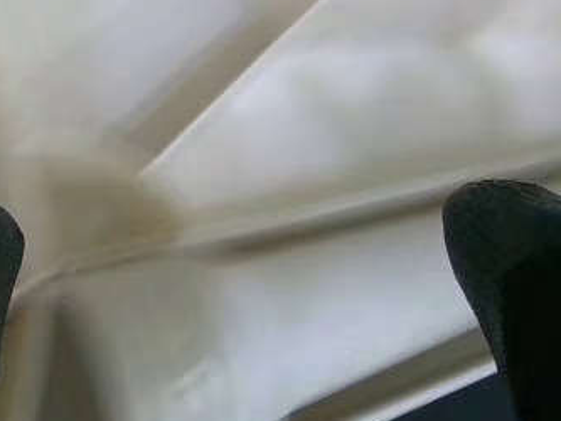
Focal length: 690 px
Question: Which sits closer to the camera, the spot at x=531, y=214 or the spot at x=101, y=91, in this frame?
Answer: spot at x=531, y=214

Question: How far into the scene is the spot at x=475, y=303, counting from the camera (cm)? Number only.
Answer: 10

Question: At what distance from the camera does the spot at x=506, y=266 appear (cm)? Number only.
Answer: 9

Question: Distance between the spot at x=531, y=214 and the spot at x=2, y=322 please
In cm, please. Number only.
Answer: 7

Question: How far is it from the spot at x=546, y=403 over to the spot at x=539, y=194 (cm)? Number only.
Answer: 3

